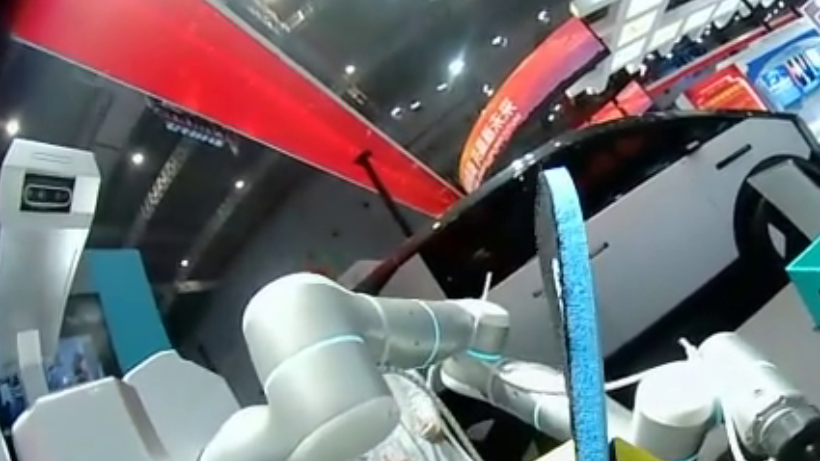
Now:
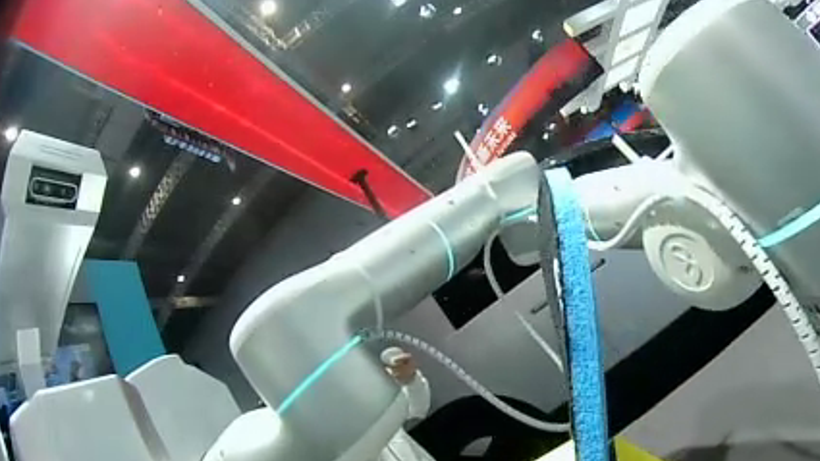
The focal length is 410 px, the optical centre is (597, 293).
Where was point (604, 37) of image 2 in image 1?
[611, 18]
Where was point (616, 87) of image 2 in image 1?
[622, 69]
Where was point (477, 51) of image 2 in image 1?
[482, 32]
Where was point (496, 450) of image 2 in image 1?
[497, 436]
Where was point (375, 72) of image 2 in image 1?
[379, 53]
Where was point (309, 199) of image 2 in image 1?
[313, 181]
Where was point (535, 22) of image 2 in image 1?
[541, 3]
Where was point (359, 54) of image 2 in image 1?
[363, 36]
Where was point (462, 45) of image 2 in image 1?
[467, 26]
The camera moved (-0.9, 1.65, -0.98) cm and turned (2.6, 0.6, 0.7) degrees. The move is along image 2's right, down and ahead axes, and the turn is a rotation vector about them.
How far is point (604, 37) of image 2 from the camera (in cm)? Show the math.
Match in image 1: (611, 18)
Lens distortion: too large to triangulate
Estimated depth: about 592.5 cm
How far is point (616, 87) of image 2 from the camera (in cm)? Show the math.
Match in image 1: (622, 69)
Lens distortion: too large to triangulate
Estimated depth: about 613.1 cm
